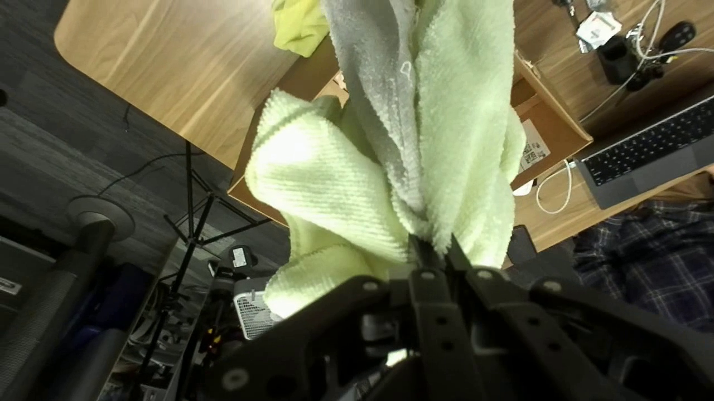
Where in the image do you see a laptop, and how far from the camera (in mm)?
(650, 158), 932 mm

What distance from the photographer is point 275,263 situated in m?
2.434

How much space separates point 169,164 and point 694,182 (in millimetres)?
1948

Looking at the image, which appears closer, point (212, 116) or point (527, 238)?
point (212, 116)

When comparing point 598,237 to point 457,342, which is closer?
point 457,342

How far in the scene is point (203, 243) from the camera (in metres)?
1.736

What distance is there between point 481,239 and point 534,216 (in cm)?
102.4

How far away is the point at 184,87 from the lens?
84.3cm

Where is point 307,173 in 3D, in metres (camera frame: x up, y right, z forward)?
(0.012, -0.020, 0.159)

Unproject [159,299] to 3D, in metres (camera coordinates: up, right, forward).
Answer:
(-0.601, -1.237, 2.540)

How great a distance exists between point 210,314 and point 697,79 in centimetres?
239.1

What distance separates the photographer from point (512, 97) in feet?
2.649

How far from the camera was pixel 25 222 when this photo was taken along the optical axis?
2121mm

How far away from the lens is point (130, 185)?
198.5 cm

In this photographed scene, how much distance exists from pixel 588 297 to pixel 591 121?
0.930m

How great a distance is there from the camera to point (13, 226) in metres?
2.092

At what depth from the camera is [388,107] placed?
0.161m

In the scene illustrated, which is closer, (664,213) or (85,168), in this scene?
(664,213)
